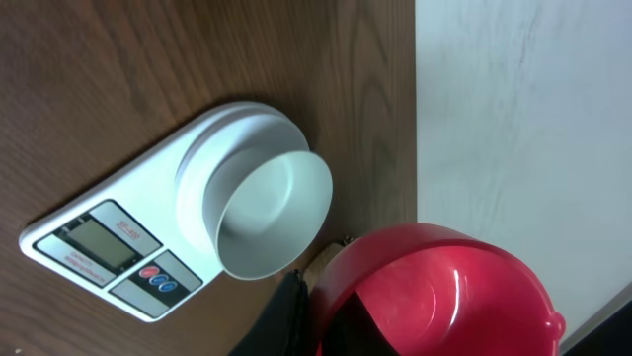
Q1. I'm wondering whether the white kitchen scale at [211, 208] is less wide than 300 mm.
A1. Yes.

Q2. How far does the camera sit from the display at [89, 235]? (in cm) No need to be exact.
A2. 23 cm.

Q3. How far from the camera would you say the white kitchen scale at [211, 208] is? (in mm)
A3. 237 mm.

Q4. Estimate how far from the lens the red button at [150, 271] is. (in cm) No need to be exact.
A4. 28 cm.

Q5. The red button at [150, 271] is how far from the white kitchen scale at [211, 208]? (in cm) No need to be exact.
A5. 10 cm.

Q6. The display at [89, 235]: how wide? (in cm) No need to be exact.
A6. 2 cm.

